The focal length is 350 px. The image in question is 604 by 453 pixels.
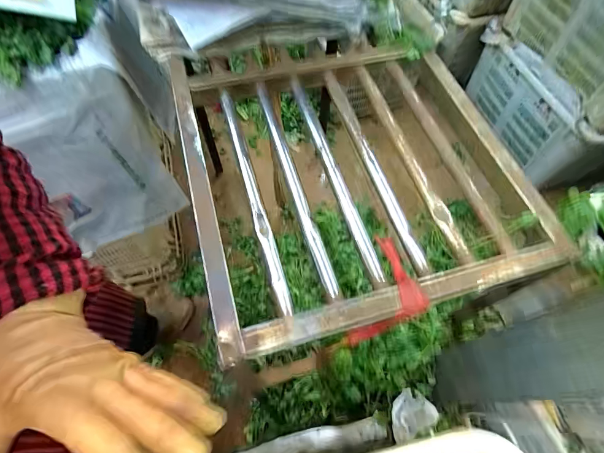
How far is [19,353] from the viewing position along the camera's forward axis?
8.89 inches

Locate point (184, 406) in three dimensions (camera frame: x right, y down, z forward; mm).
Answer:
(-77, 118, 230)

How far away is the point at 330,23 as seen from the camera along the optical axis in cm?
58.8

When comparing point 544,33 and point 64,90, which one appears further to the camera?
point 544,33

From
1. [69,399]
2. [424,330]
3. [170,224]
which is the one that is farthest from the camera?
[170,224]

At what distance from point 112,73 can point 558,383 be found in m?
0.795

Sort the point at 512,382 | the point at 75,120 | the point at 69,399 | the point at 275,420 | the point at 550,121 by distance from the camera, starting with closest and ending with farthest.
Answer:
the point at 69,399
the point at 512,382
the point at 75,120
the point at 275,420
the point at 550,121

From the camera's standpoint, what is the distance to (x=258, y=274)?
48.22 inches

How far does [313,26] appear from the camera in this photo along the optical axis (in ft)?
1.941

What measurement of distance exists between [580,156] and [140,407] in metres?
1.538

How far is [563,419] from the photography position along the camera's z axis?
72.6 centimetres

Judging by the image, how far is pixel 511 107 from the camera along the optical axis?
4.875ft

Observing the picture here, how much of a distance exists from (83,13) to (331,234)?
2.876 feet

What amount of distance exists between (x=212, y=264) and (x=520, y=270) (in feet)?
3.296

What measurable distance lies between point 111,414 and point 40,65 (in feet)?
1.902

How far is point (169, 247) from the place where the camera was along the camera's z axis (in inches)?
45.86

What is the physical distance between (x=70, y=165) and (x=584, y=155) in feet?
5.162

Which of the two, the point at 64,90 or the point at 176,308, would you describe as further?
the point at 176,308

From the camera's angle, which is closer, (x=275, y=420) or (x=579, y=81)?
(x=275, y=420)

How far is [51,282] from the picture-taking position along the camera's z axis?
0.841ft

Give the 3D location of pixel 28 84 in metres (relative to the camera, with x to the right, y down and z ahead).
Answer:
(-0.431, -0.224, 0.552)

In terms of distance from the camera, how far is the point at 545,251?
0.439 m

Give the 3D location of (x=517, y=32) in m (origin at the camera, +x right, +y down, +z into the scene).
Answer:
(0.844, -0.760, 1.375)
